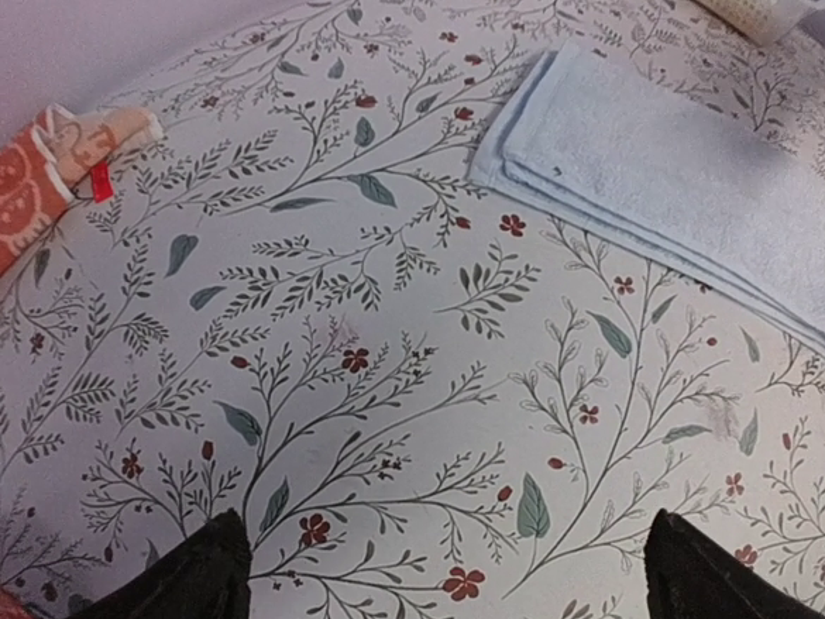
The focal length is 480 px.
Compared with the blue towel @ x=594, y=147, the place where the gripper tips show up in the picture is lower.
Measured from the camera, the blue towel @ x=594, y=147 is 33.6 centimetres away.
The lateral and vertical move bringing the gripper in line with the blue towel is 10.9 centimetres right and 4.8 centimetres up.
